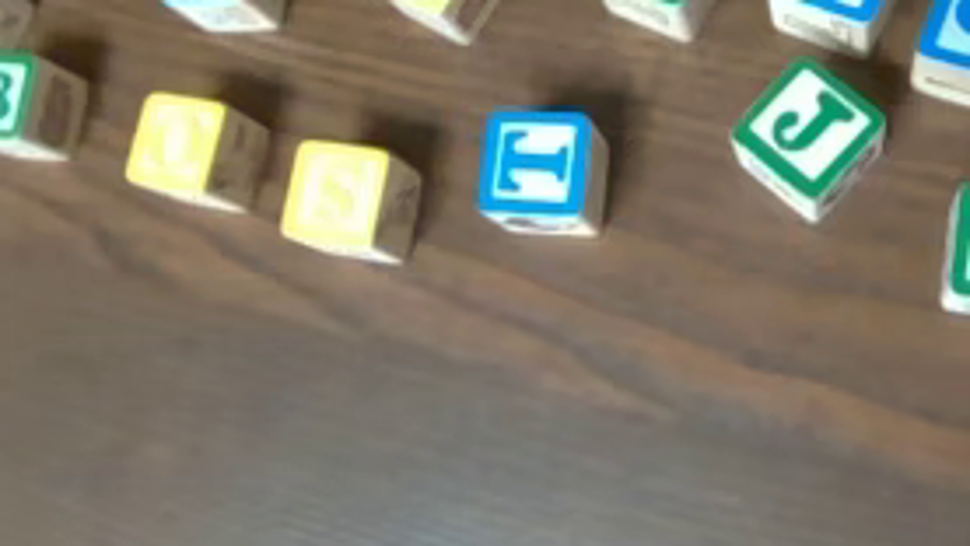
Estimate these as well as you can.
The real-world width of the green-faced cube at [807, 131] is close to 3 centimeters.
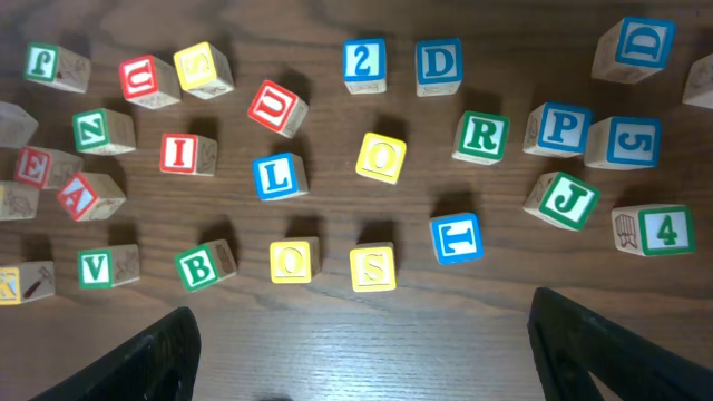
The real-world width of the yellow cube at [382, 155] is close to 3 centimeters.
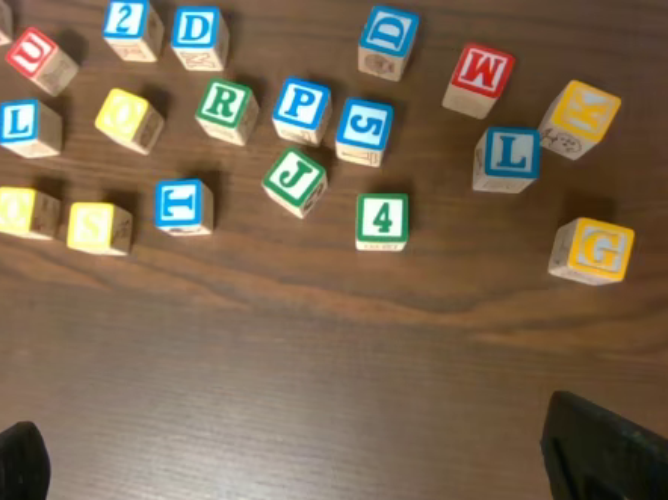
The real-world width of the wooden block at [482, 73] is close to 3 centimeters.
